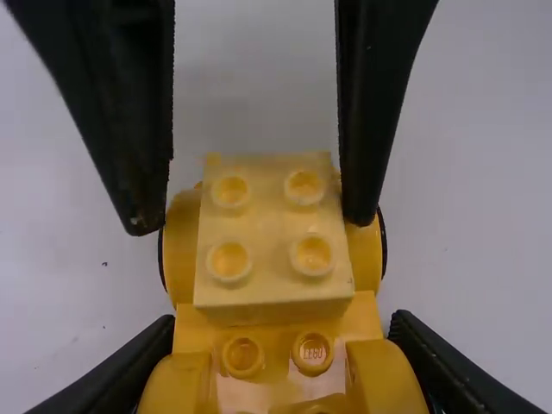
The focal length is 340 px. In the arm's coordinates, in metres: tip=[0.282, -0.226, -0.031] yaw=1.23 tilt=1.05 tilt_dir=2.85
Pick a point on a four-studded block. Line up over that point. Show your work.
Four-studded block: pixel (273, 259)
Where the gripper would land: (285, 332)
Offset right in the picture ≈ 0.000 m
Offset up in the picture ≈ 0.009 m
Picture right, in the arm's axes = (cos(yaw), sin(yaw)) = (cos(1.23), sin(1.23)) = (0.334, 0.942)
Picture up, in the arm's axes = (-sin(yaw), cos(yaw)) = (-0.942, 0.334)
Move = offset right · picture right + offset up · picture up = 0.000 · (0.334, 0.942) + 0.009 · (-0.942, 0.334) = (-0.008, 0.003) m
Target = tip + move = (0.282, -0.226) + (-0.008, 0.003) = (0.274, -0.223) m
Length of the move = √((-0.008)² + 0.003²) = 0.009 m
Lined up before moving (within 0.02 m)? 0.009 < 0.02, so yes
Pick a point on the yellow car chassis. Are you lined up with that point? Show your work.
Yellow car chassis: pixel (366, 320)
Where the gripper would land: (285, 332)
Offset right in the picture ≈ 0.021 m
Offset up in the picture ≈ 0.000 m
Picture right, in the arm's axes = (cos(yaw), sin(yaw)) = (cos(1.23), sin(1.23)) = (0.334, 0.942)
Picture up, in the arm's axes = (-sin(yaw), cos(yaw)) = (-0.942, 0.334)
Move = offset right · picture right + offset up · picture up = 0.021 · (0.334, 0.942) + 0.000 · (-0.942, 0.334) = (0.007, 0.020) m
Target = tip + move = (0.282, -0.226) + (0.007, 0.020) = (0.289, -0.206) m
Length of the move = √(0.007² + 0.020²) = 0.021 m
Lined up (within 0.02 m)? 0.021 ≥ 0.02, so no
